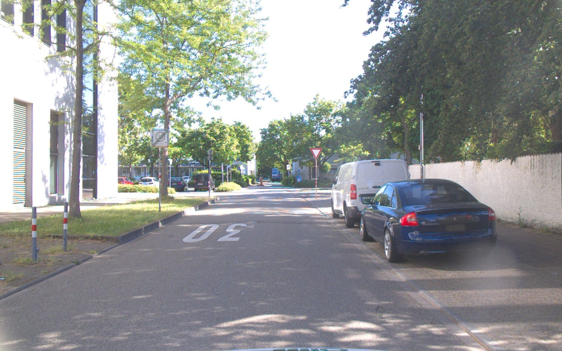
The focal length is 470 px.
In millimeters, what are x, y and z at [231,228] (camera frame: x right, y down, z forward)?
(-1567, 1540, 13794)

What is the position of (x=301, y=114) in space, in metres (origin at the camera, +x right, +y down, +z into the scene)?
(2.01, -6.86, 58.18)

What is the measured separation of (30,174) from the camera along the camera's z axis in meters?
19.7

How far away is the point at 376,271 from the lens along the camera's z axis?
25.7ft

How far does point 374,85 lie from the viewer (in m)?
7.42

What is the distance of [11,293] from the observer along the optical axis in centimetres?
645

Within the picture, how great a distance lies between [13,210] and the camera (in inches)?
709

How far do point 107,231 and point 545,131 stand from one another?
1493 cm

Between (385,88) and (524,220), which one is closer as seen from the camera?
(385,88)

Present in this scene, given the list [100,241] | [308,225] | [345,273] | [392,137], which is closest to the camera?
[345,273]

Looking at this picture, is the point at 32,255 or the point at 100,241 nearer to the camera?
the point at 32,255

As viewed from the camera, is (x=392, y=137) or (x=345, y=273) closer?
(x=345, y=273)

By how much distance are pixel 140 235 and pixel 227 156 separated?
3767 centimetres

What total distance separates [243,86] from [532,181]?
710 inches

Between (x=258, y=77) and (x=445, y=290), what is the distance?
71.1ft

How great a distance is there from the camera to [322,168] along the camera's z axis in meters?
60.9

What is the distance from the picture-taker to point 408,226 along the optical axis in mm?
7865

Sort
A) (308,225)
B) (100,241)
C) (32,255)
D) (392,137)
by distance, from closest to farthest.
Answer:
(32,255)
(100,241)
(308,225)
(392,137)

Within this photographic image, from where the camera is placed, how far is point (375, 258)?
9073 mm

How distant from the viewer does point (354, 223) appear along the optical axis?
46.1 ft

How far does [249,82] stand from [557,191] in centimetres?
1803

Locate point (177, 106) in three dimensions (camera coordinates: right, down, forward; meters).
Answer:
(-6.23, -3.63, 27.16)

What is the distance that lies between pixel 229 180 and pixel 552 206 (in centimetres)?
4947
